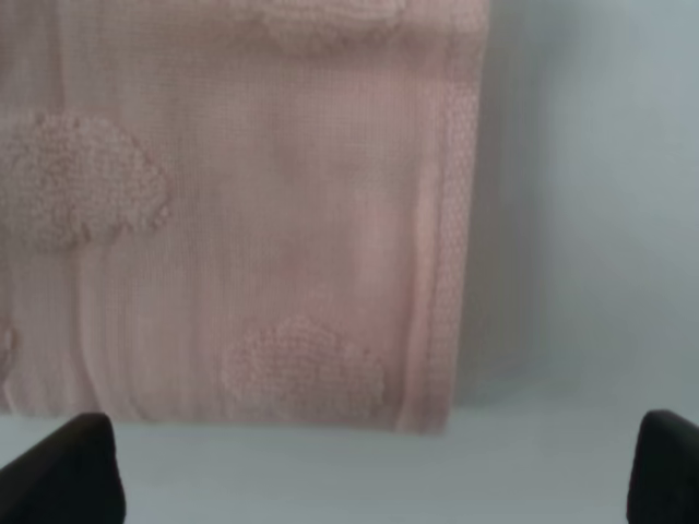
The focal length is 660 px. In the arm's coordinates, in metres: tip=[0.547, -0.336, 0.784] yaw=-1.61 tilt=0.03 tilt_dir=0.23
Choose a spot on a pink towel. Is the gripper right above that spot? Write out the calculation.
Pink towel: at (236, 175)
Going straight down, the gripper lands at: (368, 334)
Offset right in the picture ≈ -0.030 m
Offset up in the picture ≈ 0.039 m
Picture right, in the arm's axes = (cos(yaw), sin(yaw)) = (cos(-1.61), sin(-1.61)) = (-0.039, -0.999)
Picture up, in the arm's axes = (-sin(yaw), cos(yaw)) = (0.999, -0.039)
Move = offset right × picture right + offset up × picture up = -0.030 × (-0.039, -0.999) + 0.039 × (0.999, -0.039) = (0.040, 0.028) m
Target = tip + move = (0.547, -0.336) + (0.040, 0.028) = (0.587, -0.308) m
Distance to move = √(0.040² + 0.028²) = 0.049 m
Lined up (within 0.02 m)? 0.049 ≥ 0.02, so no
